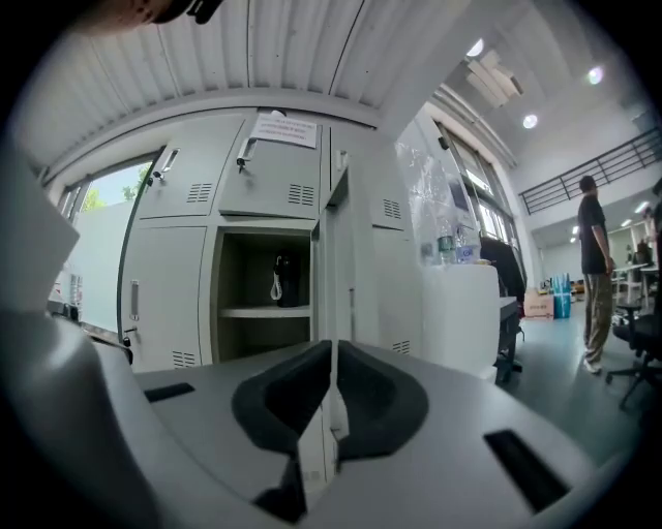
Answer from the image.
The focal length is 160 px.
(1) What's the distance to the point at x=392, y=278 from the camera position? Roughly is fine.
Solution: Approximately 0.43 m
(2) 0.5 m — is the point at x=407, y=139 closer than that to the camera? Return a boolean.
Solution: False
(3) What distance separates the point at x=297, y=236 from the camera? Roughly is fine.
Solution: Approximately 0.47 m
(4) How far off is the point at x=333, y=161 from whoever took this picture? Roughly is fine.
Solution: Approximately 0.45 m
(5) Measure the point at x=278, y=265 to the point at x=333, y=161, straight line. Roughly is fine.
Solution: Approximately 0.38 m
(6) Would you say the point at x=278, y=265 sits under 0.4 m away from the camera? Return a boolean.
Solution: False
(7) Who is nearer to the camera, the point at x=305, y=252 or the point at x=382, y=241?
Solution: The point at x=382, y=241
